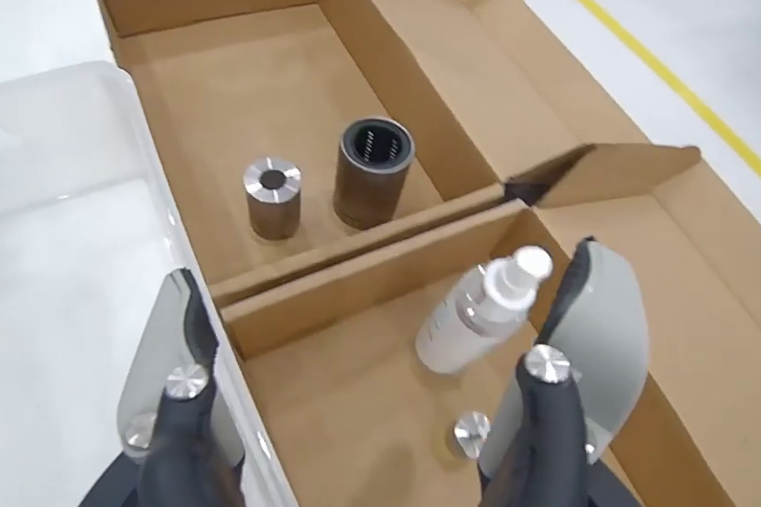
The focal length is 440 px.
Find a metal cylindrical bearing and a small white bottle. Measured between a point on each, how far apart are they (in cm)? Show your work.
Metal cylindrical bearing: pixel (376, 151), depth ~ 32.4 cm
Small white bottle: pixel (491, 302), depth ~ 21.1 cm
Difference across the image ~ 11.6 cm
Depth difference = 32.4 - 21.1 = 11.3 cm
Straight-line distance = sqrt(difference across the image**2 + depth difference**2) = sqrt(11.6**2 + 11.3**2) = 16.2 cm
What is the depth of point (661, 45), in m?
1.780
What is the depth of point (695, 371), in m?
0.281
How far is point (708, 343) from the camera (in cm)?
30.9
